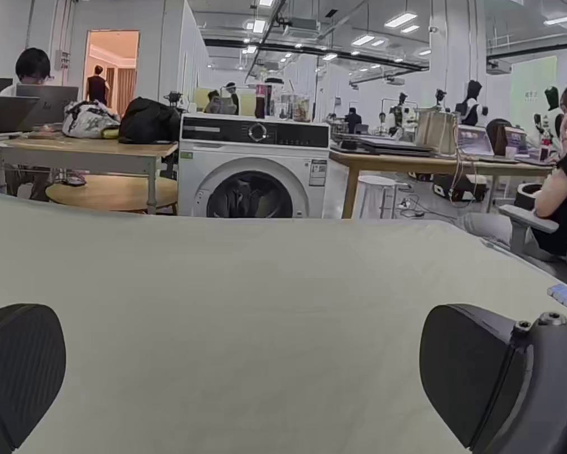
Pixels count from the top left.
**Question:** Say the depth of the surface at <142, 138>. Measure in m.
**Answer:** 1.01 metres.

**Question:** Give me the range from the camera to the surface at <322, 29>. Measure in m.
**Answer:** 7.60 metres.

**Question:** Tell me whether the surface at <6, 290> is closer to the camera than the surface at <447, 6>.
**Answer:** Yes.

